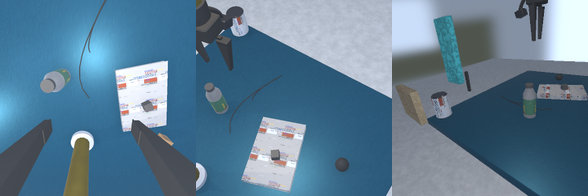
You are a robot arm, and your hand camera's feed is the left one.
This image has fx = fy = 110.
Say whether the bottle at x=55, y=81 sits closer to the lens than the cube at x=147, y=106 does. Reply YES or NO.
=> YES
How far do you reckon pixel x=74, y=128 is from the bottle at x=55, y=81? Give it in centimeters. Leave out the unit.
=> 24.1
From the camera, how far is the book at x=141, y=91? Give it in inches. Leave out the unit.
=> 14.9
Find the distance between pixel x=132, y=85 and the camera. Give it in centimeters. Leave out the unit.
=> 37.1
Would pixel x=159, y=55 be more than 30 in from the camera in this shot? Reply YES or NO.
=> NO
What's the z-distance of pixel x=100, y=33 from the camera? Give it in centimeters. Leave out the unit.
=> 33.5
